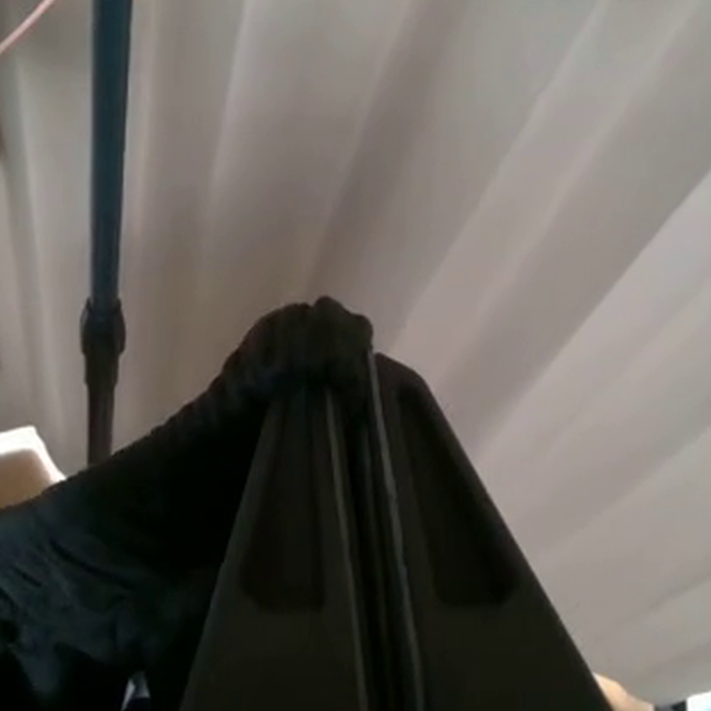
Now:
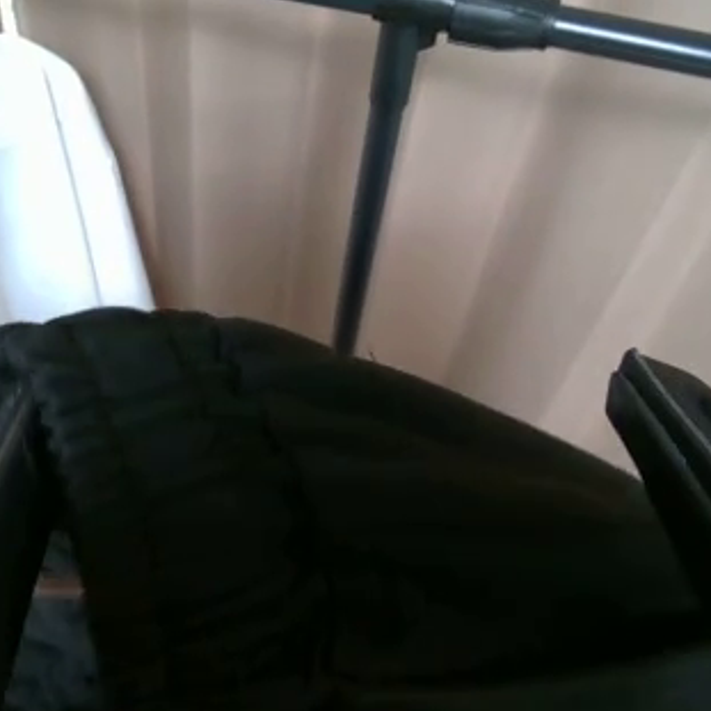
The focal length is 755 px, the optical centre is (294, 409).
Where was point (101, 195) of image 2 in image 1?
out of view
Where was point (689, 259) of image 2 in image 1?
[583, 145]
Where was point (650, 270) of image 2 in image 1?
[538, 153]
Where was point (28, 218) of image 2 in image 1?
out of view
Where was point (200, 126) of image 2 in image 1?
out of view
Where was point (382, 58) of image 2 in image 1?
out of view
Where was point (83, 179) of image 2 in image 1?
out of view
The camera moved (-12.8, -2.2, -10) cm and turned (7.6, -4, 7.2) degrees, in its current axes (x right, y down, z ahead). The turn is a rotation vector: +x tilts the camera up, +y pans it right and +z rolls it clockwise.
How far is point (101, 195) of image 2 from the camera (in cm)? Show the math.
In image 1: out of view, so can't triangulate
Depth by eye ≈ 74.0 cm
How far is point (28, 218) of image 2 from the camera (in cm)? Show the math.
In image 1: out of view, so can't triangulate
Depth by eye ≈ 70.3 cm
